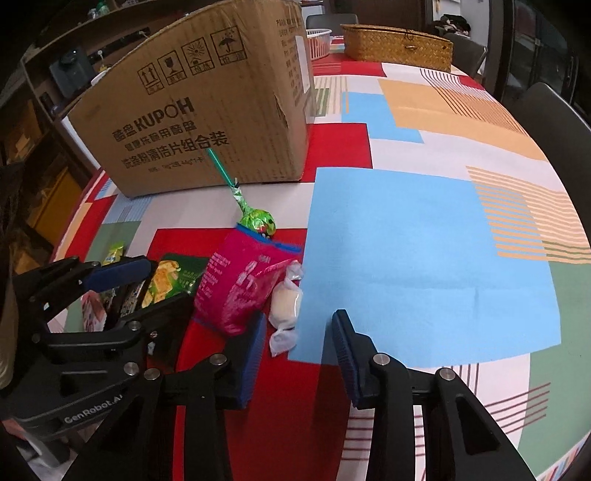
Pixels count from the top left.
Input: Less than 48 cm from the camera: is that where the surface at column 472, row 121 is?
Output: Yep.
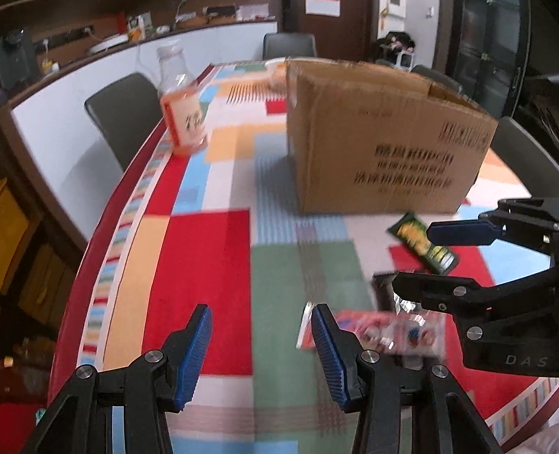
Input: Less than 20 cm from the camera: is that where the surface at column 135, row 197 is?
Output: Nope.
